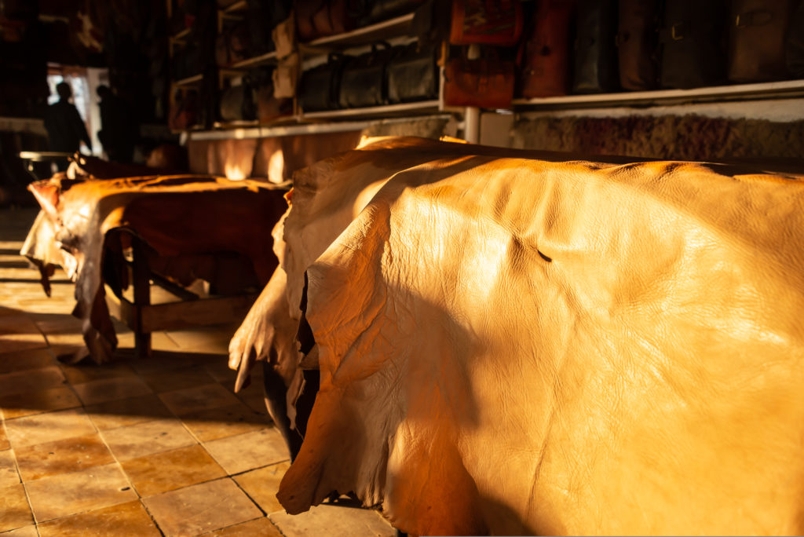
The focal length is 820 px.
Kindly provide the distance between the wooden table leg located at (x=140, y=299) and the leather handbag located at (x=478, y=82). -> Approx. 196cm.
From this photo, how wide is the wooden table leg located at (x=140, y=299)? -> Approx. 7cm.
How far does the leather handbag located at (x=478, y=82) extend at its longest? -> Approx. 34cm.
